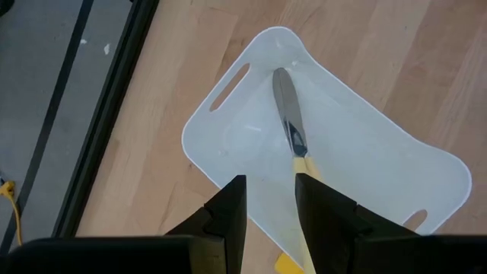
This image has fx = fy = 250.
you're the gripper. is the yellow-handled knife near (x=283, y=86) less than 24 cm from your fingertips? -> yep
